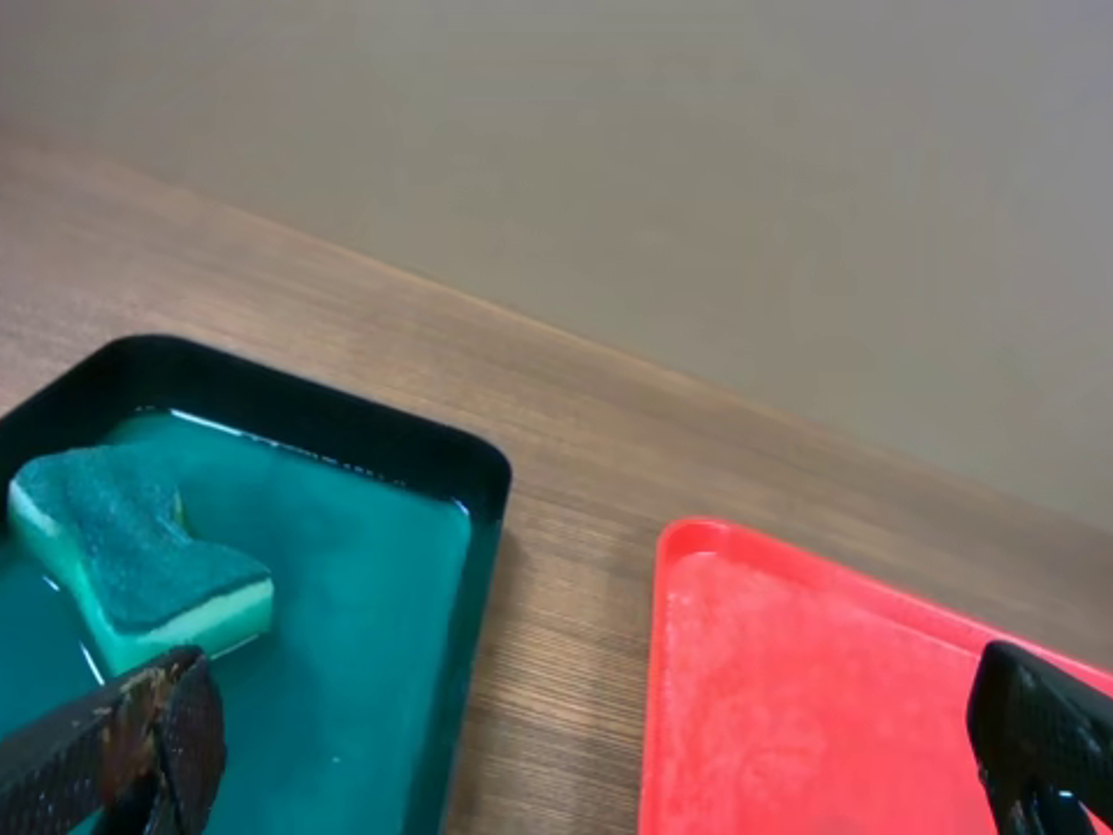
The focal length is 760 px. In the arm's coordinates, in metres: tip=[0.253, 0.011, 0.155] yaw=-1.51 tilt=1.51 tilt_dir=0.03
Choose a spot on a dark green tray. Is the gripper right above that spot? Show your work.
Dark green tray: at (156, 372)
Where the gripper would land: below the image
Gap right in the image ≈ -0.162 m
Gap up in the image ≈ 0.245 m
Image right, in the arm's axes = (cos(yaw), sin(yaw)) = (cos(-1.51), sin(-1.51)) = (0.061, -0.998)
Image up, in the arm's axes = (-sin(yaw), cos(yaw)) = (0.998, 0.061)
Move = gap right · image right + gap up · image up = -0.162 · (0.061, -0.998) + 0.245 · (0.998, 0.061) = (0.235, 0.177) m
Target = tip + move = (0.253, 0.011) + (0.235, 0.177) = (0.488, 0.188) m
Length of the move = √(0.235² + 0.177²) = 0.294 m
Lined up (within 0.02 m)? 0.294 ≥ 0.02, so no
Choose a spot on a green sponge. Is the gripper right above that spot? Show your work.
Green sponge: at (170, 590)
Where the gripper would land: below the image
Gap right in the image ≈ -0.096 m
Gap up in the image ≈ 0.118 m
Image right, in the arm's axes = (cos(yaw), sin(yaw)) = (cos(-1.51), sin(-1.51)) = (0.061, -0.998)
Image up, in the arm's axes = (-sin(yaw), cos(yaw)) = (0.998, 0.061)
Move = gap right · image right + gap up · image up = -0.096 · (0.061, -0.998) + 0.118 · (0.998, 0.061) = (0.112, 0.103) m
Target = tip + move = (0.253, 0.011) + (0.112, 0.103) = (0.365, 0.114) m
Length of the move = √(0.112² + 0.103²) = 0.152 m
Lined up (within 0.02 m)? 0.152 ≥ 0.02, so no
